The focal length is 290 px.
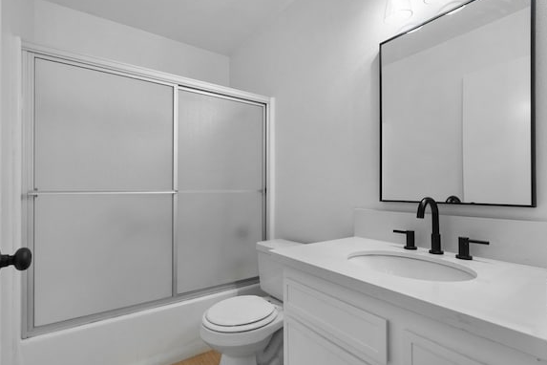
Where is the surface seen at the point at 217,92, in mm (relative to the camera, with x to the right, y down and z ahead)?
(-409, -653, 2099)

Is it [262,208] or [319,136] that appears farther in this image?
[262,208]

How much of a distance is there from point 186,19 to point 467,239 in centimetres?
241

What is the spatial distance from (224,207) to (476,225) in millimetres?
1519

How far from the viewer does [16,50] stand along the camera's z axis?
139 cm

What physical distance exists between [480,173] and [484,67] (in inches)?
16.0

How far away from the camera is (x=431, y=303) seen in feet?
2.12

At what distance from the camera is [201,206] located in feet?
6.58

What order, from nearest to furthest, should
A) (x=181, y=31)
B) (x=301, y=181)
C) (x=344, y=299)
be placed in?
1. (x=344, y=299)
2. (x=301, y=181)
3. (x=181, y=31)

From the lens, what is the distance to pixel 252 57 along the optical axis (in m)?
2.55

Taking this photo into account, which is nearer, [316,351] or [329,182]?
[316,351]

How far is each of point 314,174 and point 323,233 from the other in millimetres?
391

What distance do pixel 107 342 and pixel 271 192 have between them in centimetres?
142

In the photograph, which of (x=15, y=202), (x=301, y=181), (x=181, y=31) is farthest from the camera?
(x=181, y=31)

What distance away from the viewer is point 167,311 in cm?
179

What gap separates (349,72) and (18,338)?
7.21 feet

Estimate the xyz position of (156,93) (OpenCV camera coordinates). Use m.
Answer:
(-0.75, -0.57, 1.85)

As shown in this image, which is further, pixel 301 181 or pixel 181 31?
pixel 181 31

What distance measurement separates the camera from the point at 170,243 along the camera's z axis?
1865 mm

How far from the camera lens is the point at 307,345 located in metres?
1.00

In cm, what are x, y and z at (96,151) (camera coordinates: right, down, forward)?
(-101, -18, 164)

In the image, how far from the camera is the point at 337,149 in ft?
5.73

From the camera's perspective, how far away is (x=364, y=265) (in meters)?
1.20
